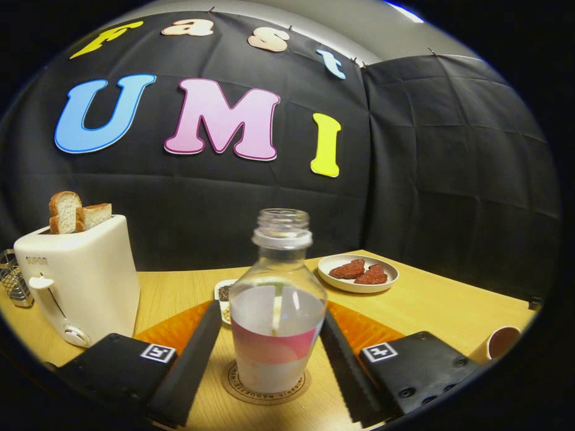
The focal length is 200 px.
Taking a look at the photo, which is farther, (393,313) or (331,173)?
(331,173)

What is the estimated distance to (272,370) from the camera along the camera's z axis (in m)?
0.097

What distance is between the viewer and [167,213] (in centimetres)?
43.4

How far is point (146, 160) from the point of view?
0.385m

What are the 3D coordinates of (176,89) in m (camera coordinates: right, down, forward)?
(-0.293, -0.408, 0.388)

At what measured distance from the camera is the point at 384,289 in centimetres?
36.0

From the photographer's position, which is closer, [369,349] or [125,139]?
[369,349]

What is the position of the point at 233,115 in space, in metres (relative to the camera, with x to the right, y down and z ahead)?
(-0.151, -0.334, 0.506)

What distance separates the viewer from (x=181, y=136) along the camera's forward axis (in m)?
0.428

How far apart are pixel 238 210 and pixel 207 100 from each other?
380mm

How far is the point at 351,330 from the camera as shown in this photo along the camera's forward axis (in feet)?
0.311

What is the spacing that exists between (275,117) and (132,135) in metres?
0.440

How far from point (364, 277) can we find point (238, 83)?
2.370ft

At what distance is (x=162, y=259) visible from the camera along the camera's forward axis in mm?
434

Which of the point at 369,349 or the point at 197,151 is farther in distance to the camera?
the point at 197,151

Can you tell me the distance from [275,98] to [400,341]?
747mm

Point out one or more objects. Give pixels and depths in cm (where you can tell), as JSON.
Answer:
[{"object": "orange mat", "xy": [177, 329], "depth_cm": 8.7}, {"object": "white toaster", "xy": [81, 283]}, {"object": "bottle", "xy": [277, 304], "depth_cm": 9.9}, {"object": "paper cup", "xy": [498, 343]}, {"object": "pale wooden counter", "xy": [427, 307], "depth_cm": 29.0}, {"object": "small wire holder", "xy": [13, 280]}]

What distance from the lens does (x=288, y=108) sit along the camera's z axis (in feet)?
2.040
